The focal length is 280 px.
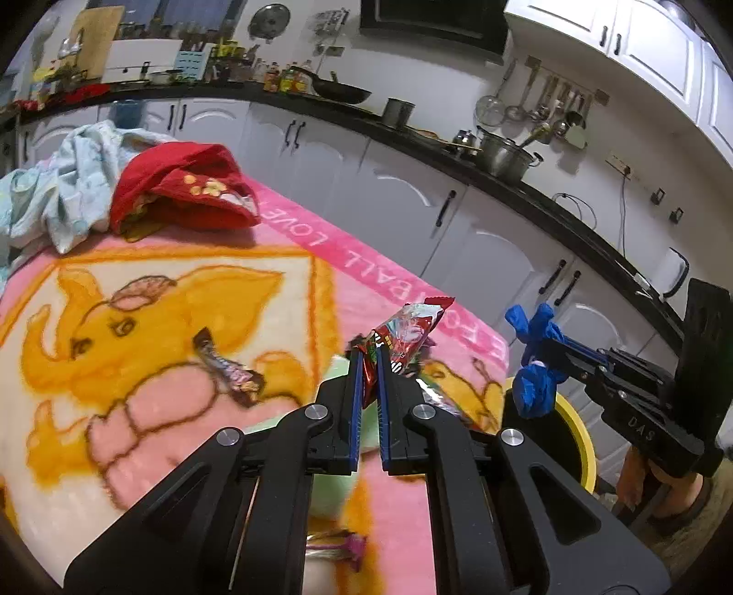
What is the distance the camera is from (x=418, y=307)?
0.16 m

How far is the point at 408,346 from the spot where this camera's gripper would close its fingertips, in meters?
0.03

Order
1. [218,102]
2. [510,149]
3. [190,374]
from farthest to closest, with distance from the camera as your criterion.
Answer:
[218,102] > [510,149] > [190,374]

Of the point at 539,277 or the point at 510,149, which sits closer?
the point at 539,277

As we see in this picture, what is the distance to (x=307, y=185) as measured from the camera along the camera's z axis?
3.724ft

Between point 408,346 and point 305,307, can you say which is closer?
point 408,346

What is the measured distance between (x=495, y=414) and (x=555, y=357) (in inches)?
6.34

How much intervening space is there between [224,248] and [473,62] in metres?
1.46

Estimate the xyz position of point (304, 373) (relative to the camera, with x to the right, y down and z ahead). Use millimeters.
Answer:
(-57, 75, 247)

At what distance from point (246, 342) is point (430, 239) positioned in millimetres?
758

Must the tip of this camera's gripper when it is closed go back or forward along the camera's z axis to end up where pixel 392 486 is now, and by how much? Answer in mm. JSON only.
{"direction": "forward", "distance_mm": 55}

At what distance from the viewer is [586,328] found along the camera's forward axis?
66.3 centimetres

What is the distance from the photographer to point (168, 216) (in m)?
0.33

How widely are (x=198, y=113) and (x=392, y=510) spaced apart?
5.084 ft

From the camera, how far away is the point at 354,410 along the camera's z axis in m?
0.08

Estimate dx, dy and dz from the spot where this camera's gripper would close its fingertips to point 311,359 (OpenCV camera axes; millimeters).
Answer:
(-52, 31, 132)

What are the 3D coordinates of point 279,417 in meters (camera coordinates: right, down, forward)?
(-0.068, 0.100, 0.199)

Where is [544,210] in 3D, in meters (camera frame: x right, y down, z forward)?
(0.511, -0.229, 0.666)

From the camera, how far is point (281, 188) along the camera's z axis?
1.24 meters

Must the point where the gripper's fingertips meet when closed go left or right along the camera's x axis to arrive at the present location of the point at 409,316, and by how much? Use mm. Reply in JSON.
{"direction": "right", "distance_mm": 25}

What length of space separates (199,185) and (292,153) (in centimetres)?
98.0

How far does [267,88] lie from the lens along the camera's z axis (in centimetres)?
145.4

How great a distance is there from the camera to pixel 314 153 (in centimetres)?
106.2

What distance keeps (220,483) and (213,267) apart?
30.8 centimetres

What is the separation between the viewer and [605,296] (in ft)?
1.98

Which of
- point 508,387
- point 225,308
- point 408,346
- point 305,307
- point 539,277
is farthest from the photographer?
point 539,277
